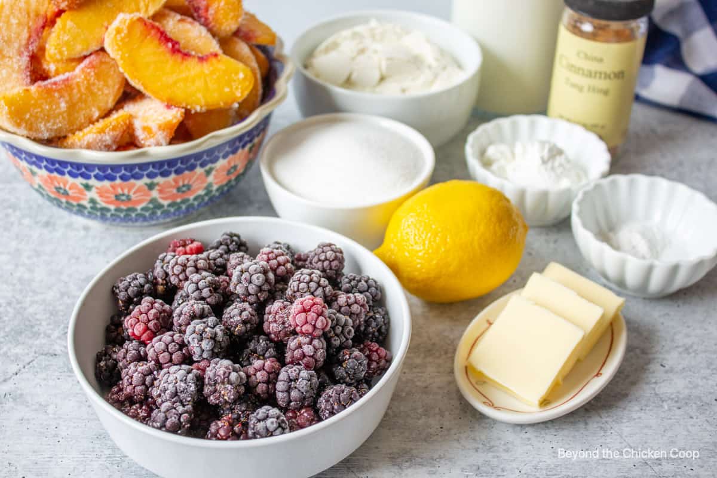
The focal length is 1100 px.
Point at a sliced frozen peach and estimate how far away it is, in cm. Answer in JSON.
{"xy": [175, 67], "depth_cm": 60.5}
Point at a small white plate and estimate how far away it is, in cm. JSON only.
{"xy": [559, 397], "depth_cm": 55.7}
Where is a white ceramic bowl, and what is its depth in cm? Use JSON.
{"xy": [397, 107], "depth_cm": 69.9}
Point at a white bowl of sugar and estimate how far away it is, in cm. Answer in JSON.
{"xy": [345, 172], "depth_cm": 65.3}
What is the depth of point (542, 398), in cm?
54.9
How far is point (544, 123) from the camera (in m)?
0.720
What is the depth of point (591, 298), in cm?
59.0
